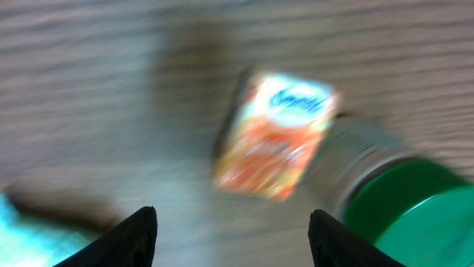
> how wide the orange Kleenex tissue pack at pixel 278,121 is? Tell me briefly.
About 5.7 centimeters, judging by the image.
